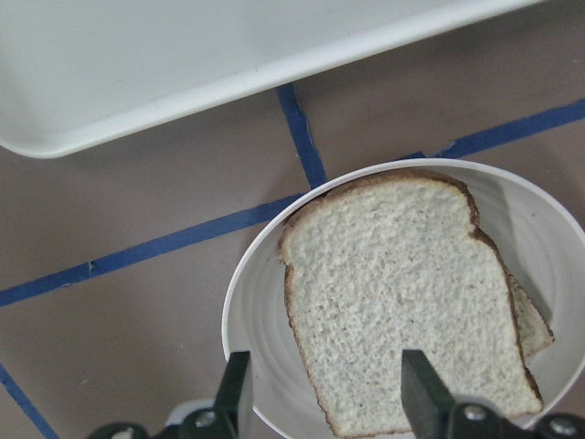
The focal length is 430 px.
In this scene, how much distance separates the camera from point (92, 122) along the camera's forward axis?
0.682 ft

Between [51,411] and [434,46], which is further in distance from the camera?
[51,411]

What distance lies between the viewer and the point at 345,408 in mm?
216

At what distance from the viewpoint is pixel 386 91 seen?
0.202m

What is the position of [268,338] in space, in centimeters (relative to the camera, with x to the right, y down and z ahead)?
(-1.5, 6.9, 24.8)

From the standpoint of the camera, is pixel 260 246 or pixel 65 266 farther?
pixel 65 266

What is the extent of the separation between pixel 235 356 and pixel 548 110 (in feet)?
0.600

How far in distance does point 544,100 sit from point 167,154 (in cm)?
18.5

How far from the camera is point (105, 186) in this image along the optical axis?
0.224m

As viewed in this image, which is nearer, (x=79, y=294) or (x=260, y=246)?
(x=260, y=246)

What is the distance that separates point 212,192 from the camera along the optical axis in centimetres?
22.4

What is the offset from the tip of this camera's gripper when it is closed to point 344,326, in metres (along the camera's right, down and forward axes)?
(0.013, -0.005, 0.047)

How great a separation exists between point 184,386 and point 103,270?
0.094 meters

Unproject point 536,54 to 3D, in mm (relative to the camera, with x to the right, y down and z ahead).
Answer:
(111, -76, 194)

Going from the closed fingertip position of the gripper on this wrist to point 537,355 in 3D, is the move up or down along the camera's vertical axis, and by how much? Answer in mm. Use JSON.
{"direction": "down", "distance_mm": 22}

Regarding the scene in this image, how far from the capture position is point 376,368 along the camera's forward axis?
0.211 metres

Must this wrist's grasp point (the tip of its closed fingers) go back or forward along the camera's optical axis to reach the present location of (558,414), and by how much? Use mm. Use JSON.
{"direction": "back", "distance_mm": 56}

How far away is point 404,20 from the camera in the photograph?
7.35 inches

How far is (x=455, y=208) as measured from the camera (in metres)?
0.196

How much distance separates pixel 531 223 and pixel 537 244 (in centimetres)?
1.5

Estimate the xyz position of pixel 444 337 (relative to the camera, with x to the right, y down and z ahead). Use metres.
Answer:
(0.073, 0.057, 0.207)

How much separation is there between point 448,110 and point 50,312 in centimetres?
25.2

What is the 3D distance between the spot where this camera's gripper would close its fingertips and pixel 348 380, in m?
0.060

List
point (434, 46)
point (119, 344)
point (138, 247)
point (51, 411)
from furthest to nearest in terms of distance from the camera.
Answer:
1. point (51, 411)
2. point (119, 344)
3. point (138, 247)
4. point (434, 46)

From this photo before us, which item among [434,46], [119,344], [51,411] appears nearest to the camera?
[434,46]

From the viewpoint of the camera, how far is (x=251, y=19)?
0.619ft

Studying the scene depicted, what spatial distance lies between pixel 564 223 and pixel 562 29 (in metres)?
0.088
